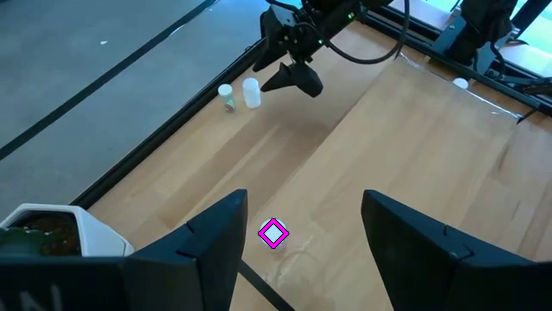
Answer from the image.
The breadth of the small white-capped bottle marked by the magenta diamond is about 27 millimeters.
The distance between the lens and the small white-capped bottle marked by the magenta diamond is 273 millimeters.
